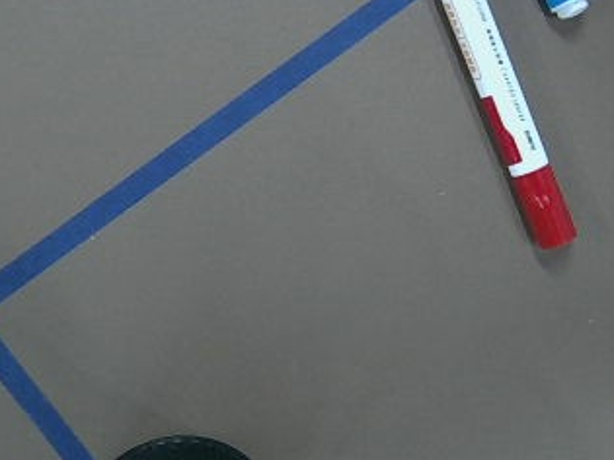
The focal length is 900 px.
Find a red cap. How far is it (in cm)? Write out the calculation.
Pixel: (540, 199)
Edge pixels: (531, 174), (559, 247)
Span in pixels = sqrt((559 - 531)**2 + (247 - 174)**2) = 78 px
Physical span ~ 3.0 cm
Depth = focal length * physical span / span in pixels = 900 * 3.0 / 78 = 34.6 cm
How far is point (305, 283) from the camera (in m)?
0.353
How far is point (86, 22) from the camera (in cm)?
33.6
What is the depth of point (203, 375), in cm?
35.3
